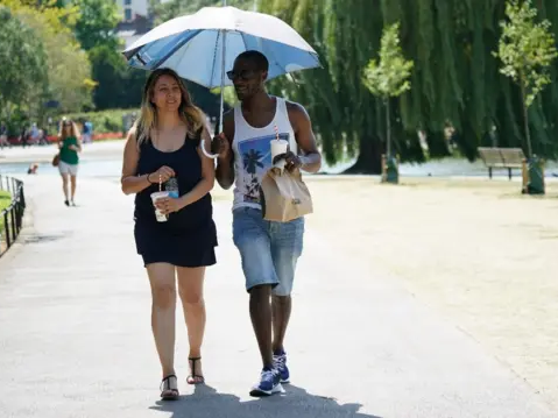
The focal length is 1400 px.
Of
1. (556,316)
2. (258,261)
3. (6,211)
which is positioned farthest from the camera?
(6,211)

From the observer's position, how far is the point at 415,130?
40.9 m

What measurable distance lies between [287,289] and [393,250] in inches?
354

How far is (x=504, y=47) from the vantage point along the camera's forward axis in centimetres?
3218

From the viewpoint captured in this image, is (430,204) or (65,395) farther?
(430,204)

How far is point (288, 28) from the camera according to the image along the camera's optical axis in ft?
26.9

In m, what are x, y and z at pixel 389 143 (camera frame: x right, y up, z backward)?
(3.13, 1.85, -39.57)

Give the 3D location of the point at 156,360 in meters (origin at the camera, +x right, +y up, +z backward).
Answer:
(-0.78, -0.97, -8.98)

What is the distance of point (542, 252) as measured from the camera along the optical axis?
16.1 m

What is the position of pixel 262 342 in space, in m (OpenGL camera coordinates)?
(-0.09, -0.73, -7.65)

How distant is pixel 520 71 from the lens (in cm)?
3239

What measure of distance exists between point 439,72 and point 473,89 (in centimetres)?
105

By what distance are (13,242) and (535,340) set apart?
37.0ft

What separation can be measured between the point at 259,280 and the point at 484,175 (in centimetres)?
3633

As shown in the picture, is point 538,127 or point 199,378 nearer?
point 199,378

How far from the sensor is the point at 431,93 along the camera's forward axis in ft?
127

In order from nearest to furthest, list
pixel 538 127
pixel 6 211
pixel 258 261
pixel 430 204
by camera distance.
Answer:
1. pixel 258 261
2. pixel 6 211
3. pixel 430 204
4. pixel 538 127

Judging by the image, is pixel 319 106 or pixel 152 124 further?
pixel 319 106

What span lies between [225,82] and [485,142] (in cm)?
3375

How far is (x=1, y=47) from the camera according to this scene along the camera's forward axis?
73868 millimetres

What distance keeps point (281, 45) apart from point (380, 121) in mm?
32932

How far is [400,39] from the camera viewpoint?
39599 millimetres

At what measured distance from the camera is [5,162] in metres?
61.3
